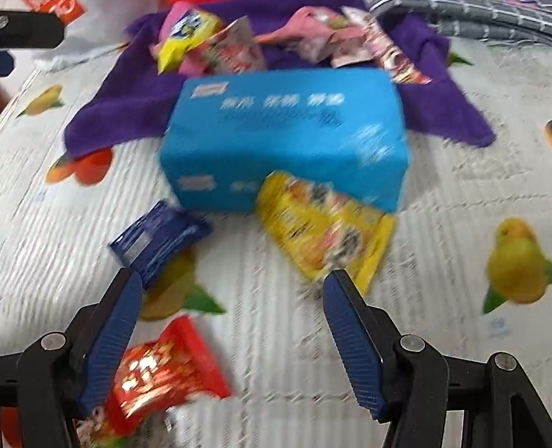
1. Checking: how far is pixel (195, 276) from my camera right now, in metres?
0.218
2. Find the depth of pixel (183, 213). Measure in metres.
0.232
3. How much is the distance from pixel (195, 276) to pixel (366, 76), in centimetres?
17.8
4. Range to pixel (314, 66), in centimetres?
31.1
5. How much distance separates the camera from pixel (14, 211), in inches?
10.6
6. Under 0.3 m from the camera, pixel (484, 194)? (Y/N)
Y
